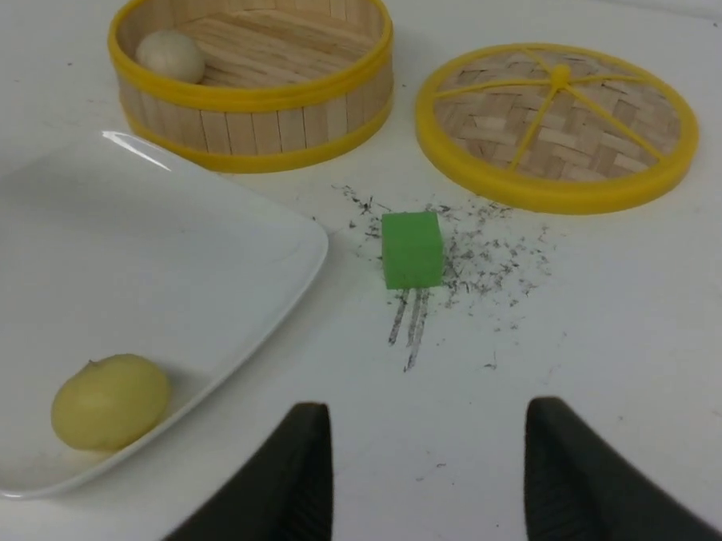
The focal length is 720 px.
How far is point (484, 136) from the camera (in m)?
0.540
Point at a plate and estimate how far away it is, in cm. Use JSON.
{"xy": [113, 254], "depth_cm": 46.5}
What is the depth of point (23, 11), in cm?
71.8
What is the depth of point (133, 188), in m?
0.513
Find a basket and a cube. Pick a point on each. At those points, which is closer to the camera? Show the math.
Basket: pixel (288, 26), depth ≈ 64.6 cm
Cube: pixel (412, 238), depth ≈ 43.8 cm
Depths: 43.8 < 64.6
Answer: cube
